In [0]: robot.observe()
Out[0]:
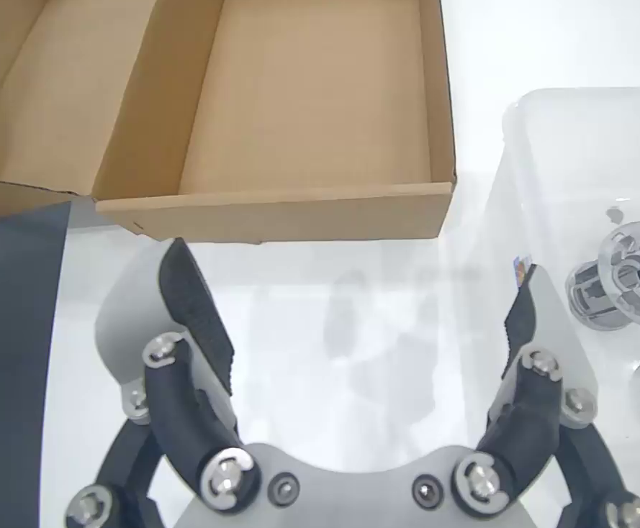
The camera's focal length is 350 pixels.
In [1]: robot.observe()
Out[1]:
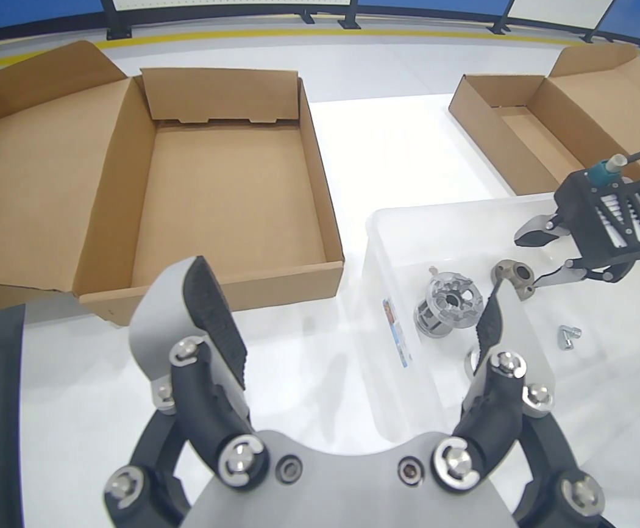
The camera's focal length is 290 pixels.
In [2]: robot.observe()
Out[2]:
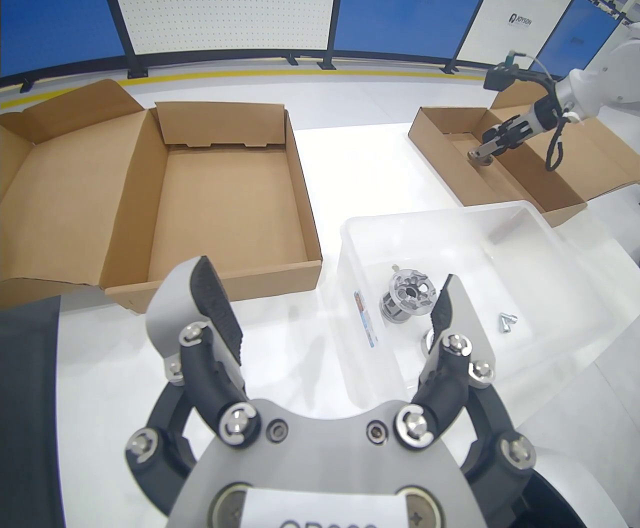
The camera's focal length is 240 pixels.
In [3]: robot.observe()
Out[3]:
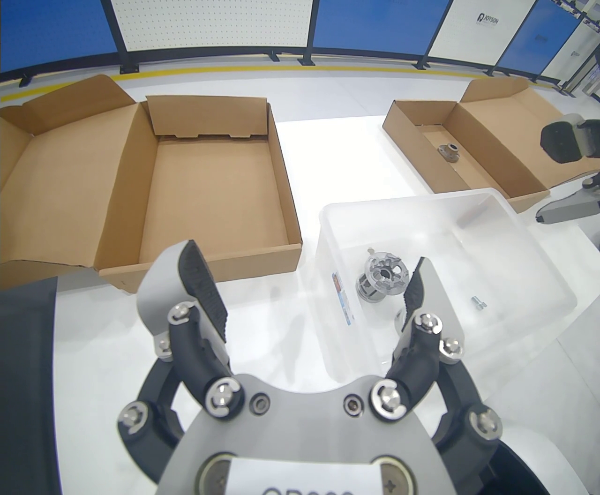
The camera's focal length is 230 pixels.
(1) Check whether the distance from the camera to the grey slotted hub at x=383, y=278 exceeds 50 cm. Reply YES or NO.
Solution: NO
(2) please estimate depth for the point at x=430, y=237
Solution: 38.0 cm
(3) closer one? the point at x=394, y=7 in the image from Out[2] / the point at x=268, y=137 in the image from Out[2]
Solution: the point at x=268, y=137 in the image from Out[2]
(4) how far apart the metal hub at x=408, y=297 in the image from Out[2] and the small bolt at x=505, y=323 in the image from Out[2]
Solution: 18.2 cm
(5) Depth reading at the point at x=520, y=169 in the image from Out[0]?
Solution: 15.1 cm
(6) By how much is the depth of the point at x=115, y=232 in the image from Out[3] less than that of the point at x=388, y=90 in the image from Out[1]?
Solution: 108.6 cm
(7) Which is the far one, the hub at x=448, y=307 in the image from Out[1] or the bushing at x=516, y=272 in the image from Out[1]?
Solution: the bushing
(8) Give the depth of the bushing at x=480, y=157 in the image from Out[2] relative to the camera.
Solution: 46.3 cm
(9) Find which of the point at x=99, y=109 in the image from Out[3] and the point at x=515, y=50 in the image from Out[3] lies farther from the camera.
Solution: the point at x=515, y=50 in the image from Out[3]
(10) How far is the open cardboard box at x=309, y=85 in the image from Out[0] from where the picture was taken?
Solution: 29.5 cm
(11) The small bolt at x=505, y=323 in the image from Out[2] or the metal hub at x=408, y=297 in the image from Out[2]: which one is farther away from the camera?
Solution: the small bolt
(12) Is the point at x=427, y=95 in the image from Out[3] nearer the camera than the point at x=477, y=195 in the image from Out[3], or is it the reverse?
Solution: the point at x=477, y=195 in the image from Out[3]
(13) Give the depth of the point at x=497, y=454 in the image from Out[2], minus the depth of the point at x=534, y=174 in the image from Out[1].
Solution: -32.5 cm
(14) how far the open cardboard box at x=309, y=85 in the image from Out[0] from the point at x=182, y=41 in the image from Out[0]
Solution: 11.9 cm
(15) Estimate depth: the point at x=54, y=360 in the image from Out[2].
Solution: 25.3 cm
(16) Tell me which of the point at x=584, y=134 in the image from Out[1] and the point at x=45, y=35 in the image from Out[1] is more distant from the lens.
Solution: the point at x=45, y=35 in the image from Out[1]
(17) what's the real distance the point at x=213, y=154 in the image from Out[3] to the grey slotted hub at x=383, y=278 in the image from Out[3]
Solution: 35.9 cm
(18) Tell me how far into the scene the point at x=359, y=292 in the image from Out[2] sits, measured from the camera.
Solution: 23.7 cm
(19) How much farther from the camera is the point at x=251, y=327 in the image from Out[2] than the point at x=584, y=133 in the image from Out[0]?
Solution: 12.1 cm
